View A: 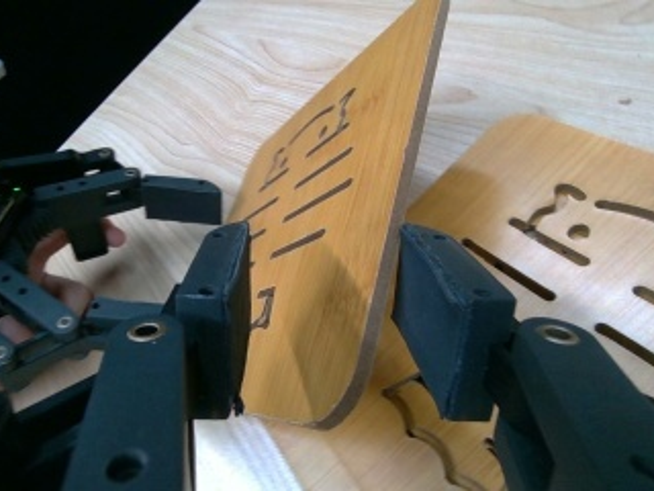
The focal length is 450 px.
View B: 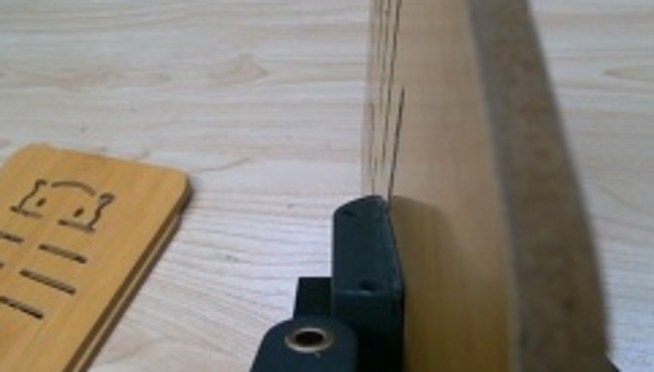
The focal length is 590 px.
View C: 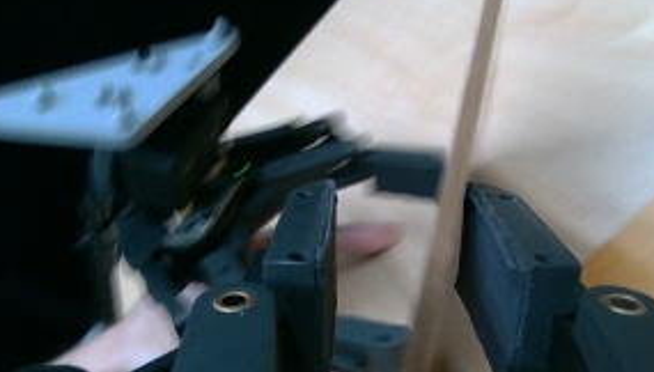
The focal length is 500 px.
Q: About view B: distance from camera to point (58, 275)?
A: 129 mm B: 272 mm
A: B: 272 mm
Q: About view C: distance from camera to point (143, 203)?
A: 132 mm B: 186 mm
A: B: 186 mm
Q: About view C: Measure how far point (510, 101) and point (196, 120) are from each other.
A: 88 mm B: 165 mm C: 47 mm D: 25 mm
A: B: 165 mm
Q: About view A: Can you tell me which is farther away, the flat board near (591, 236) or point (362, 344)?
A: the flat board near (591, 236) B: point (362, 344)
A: A: the flat board near (591, 236)
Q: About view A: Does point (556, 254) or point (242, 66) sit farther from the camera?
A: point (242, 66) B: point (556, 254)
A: A: point (242, 66)
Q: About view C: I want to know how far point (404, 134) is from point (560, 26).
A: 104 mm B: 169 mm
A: A: 104 mm
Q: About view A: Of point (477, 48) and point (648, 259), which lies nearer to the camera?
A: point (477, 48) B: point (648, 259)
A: B: point (648, 259)
